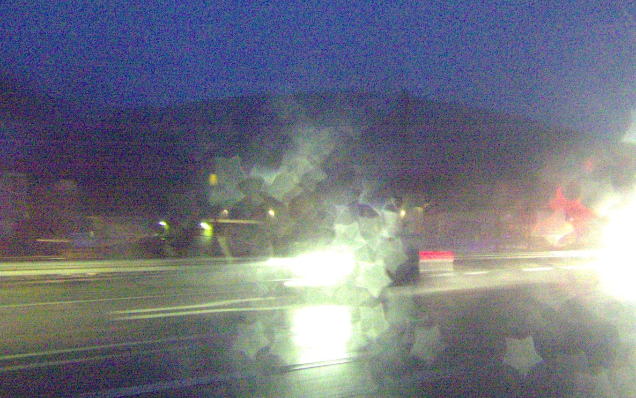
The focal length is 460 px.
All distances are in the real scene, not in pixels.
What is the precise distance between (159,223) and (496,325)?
125ft

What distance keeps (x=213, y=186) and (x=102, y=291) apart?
4462 cm

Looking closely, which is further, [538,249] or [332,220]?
[332,220]

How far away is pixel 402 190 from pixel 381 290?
694 inches

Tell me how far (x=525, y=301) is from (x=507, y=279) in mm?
4641

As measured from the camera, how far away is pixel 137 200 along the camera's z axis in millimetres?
47048

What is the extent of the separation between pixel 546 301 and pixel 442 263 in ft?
10.7

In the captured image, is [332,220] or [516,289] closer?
[516,289]

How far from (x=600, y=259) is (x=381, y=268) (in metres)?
20.2

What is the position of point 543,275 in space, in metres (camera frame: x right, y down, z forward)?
(7.83, 2.54, 15.53)

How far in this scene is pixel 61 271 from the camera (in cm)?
1103

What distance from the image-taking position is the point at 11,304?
29.8 feet

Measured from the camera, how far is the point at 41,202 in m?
43.6

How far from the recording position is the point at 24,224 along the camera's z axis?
42050 mm

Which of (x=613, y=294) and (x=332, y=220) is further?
(x=332, y=220)

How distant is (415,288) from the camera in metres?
11.8

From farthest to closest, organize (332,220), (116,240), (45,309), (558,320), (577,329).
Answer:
(332,220) > (116,240) > (45,309) > (558,320) > (577,329)

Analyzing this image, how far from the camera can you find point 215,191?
55176 millimetres

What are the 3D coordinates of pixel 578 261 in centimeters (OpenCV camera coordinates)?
(1427, 328, 2447)

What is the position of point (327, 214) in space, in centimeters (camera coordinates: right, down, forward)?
(131, 205, 6357)

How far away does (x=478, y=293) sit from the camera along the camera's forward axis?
35.9ft

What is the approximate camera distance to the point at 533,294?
427 inches

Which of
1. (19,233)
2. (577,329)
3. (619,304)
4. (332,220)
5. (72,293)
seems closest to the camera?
(577,329)
